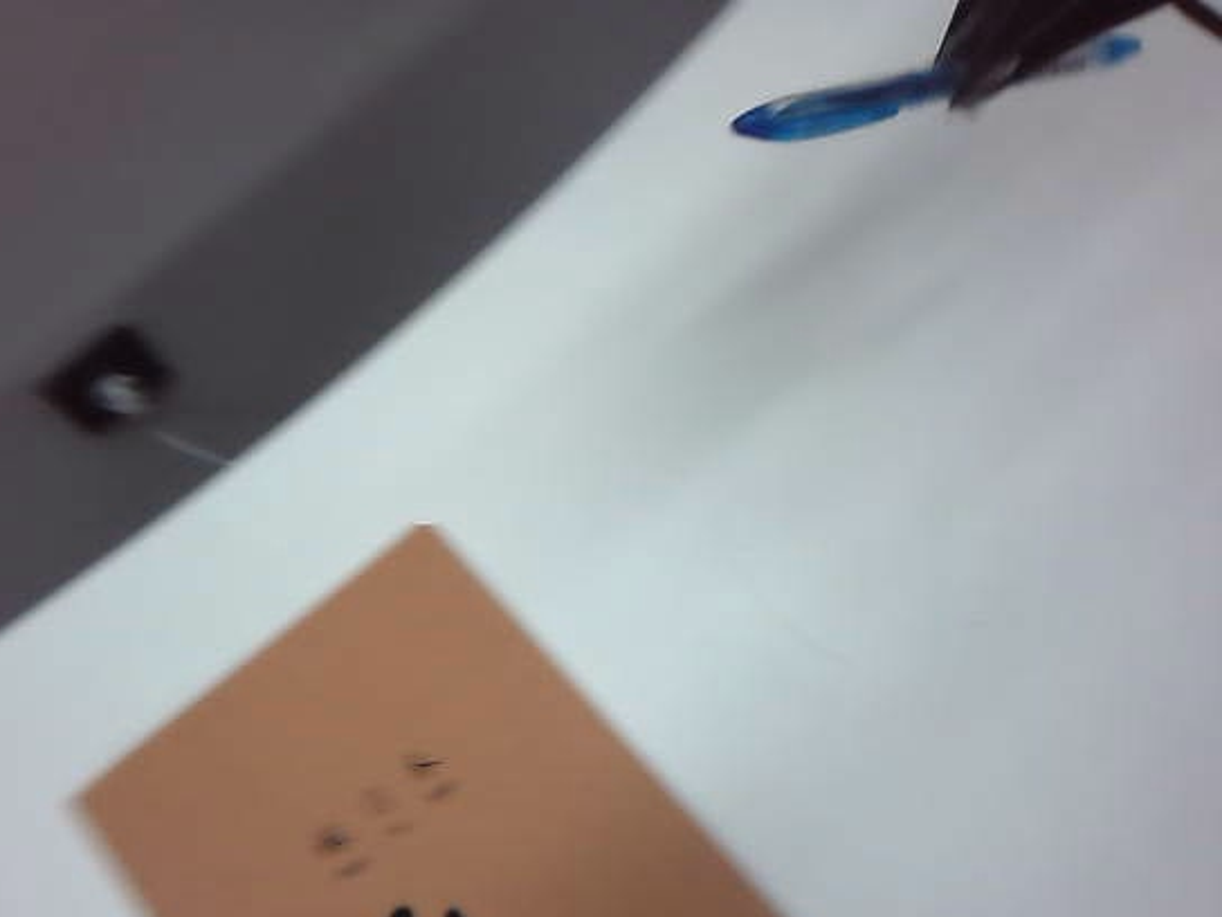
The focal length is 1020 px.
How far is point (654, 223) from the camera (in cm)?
46.7
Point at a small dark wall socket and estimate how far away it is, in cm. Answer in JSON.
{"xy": [115, 380], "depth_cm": 83.7}
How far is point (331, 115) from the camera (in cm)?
81.3
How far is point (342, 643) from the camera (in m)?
0.41
